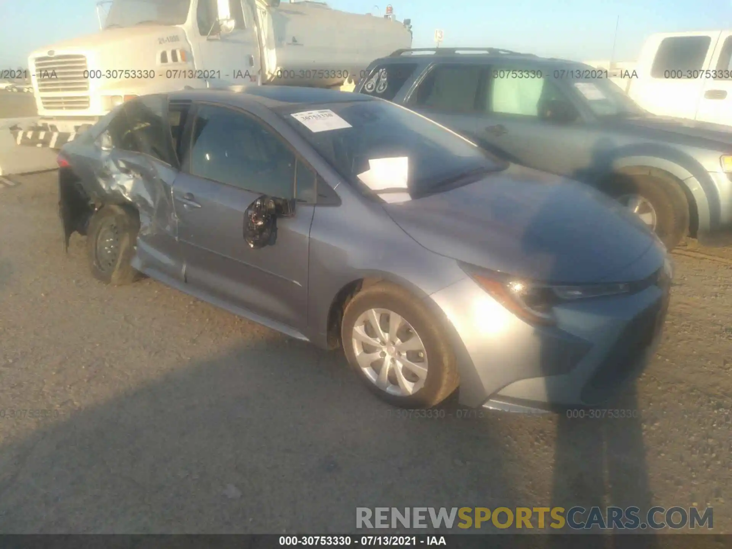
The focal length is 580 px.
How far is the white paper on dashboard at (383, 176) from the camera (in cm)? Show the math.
Edge pixels: (356, 176), (409, 173)
True size: about 30.9 cm
Size in pixels = sqrt((409 - 356)^2 + (176 - 173)^2) = 53 px
Depth = focal length * true size / size in pixels = 580 * 30.9 / 53 = 338.2 cm
